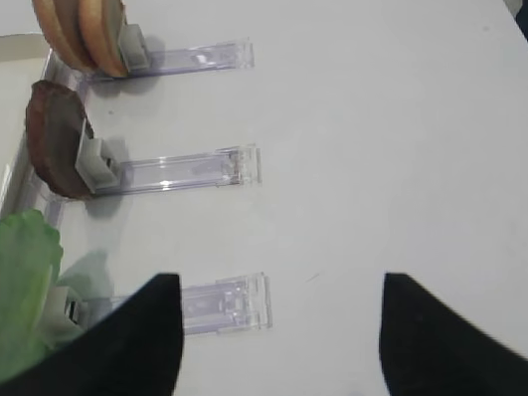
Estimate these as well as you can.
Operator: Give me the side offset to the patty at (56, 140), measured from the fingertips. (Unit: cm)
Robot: Maybe 15.9cm to the left.
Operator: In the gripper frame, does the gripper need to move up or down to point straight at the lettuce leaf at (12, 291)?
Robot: Go down.
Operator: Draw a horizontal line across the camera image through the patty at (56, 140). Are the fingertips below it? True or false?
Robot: True.
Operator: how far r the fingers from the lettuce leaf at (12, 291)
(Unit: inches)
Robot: 8.7in from the fingertips.
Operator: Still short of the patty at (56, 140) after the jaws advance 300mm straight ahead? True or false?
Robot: false
